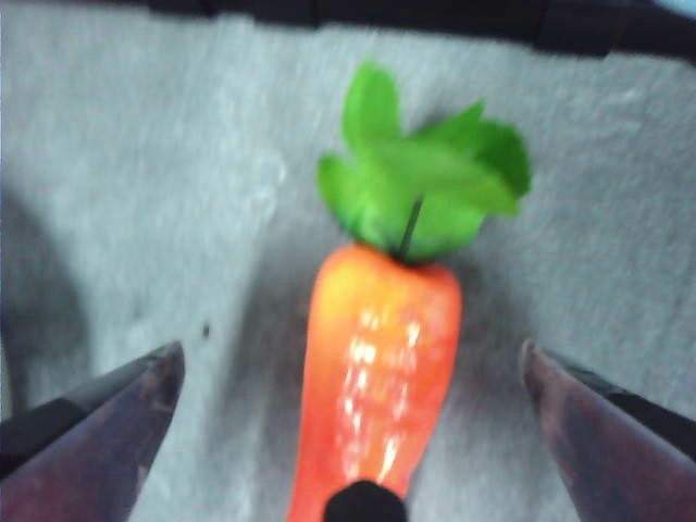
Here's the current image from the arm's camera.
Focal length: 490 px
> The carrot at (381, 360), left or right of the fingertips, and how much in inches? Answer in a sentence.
Seen from the wrist camera, the carrot at (381, 360) is offset from the fingertips by 0.2 inches to the right.
